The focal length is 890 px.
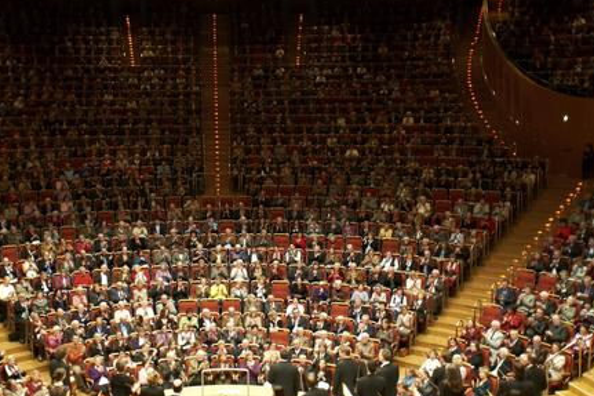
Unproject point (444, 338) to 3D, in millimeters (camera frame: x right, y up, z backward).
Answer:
(2702, -2567, -17264)

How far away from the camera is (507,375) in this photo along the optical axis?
44.5ft

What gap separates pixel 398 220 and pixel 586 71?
8.05 meters

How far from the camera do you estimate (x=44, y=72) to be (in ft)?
85.4

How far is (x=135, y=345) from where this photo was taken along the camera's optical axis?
14911 millimetres

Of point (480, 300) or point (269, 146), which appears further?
point (269, 146)

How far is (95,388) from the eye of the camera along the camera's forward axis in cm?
1427

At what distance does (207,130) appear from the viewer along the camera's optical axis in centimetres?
2628

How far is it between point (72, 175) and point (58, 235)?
2.93 m

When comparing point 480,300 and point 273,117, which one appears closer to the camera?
point 480,300

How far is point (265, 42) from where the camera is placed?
2841 centimetres

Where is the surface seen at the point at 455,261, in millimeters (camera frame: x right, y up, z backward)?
(3144, -1231, -18474)

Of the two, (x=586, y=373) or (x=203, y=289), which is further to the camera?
(x=203, y=289)

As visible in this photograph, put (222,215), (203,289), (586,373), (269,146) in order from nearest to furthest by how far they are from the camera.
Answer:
(586,373)
(203,289)
(222,215)
(269,146)

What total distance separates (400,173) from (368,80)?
465cm

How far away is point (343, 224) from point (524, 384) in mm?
8775

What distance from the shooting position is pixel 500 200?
70.2 feet

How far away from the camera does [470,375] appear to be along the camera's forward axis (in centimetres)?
1382

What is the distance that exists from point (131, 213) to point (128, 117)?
519 cm

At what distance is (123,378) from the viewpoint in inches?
481

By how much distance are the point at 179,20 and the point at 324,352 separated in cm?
1631

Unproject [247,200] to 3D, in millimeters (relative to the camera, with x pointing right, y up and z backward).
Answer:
(-1214, -50, -21619)

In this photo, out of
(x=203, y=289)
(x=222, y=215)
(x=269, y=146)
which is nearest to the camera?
(x=203, y=289)
